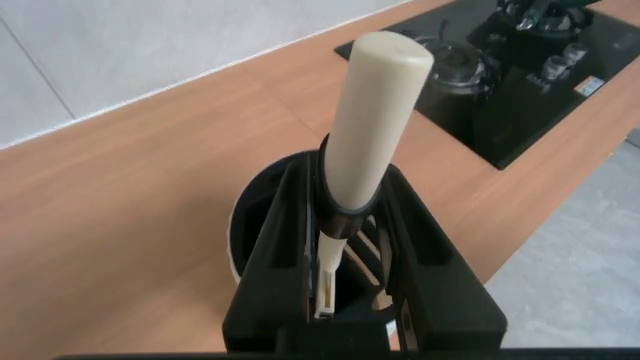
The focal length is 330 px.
**Question:** How far do you reckon point [92, 50] is from point [61, 14]? Use m.
**Answer:** 0.061 m.

**Question:** How far do you reckon point [152, 330] is from point [113, 93]? Use m.
**Answer:** 0.431 m.

**Question:** How far do you reckon point [124, 24] is from point [459, 80]? Use m.
**Answer:** 0.573 m.

**Question:** Estimate the distance between the camera and point [175, 141]. Use m.
**Answer:** 0.534 m.

**Question:** i need the depth for point [113, 93]
Use m.
**Answer:** 0.573 m.

**Question:** is point [152, 330] nearer to camera compared to point [124, 24]
Write 1 for yes and 0 for no.
**Answer:** 1

**Question:** Next: point [61, 14] or point [459, 80], which is closer to the camera?
**Answer:** Point [61, 14].

**Question:** In this picture, how far from the camera is point [92, 50]? Use m.
**Answer:** 0.513 m.

